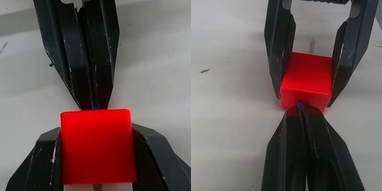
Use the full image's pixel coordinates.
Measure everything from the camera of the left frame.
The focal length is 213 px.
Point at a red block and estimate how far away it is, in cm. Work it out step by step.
Pixel: (97, 145)
Edge pixels: (97, 109), (99, 183)
Apparent span = √((99 - 97)² + (183 - 109)²) = 74 px
True span ≈ 2.9 cm
Distance from the camera = focal length × true span / apparent span = 213 × 2.9 / 74 = 8.3 cm
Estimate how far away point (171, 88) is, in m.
0.113
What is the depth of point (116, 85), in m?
0.112
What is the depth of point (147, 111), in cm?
10.9
